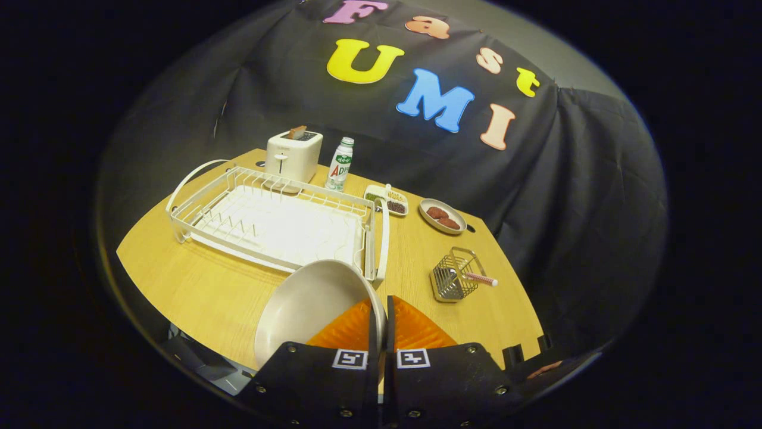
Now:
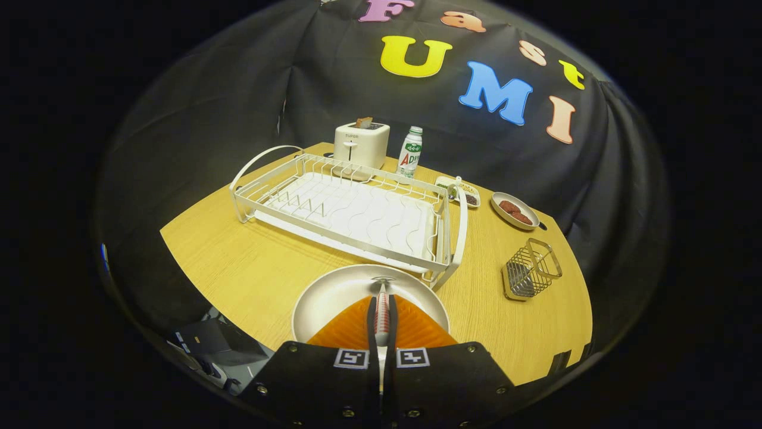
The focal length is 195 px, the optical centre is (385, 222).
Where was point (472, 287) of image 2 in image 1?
[402, 294]
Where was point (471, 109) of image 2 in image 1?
[407, 117]
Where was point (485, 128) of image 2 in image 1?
[418, 136]
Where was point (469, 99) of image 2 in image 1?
[407, 106]
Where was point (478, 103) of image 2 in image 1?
[415, 111]
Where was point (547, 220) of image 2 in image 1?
[476, 222]
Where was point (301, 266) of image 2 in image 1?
[242, 285]
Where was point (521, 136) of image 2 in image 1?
[453, 143]
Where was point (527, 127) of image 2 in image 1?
[461, 134]
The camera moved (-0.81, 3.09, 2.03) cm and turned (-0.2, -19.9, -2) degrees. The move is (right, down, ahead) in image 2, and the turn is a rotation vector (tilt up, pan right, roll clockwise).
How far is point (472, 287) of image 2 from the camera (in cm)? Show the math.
Match in image 1: (402, 294)
Lens distortion: too large to triangulate
Depth ≈ 30.3 cm
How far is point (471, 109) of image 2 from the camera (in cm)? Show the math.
Match in image 1: (407, 117)
Lens distortion: too large to triangulate
Depth ≈ 66.9 cm
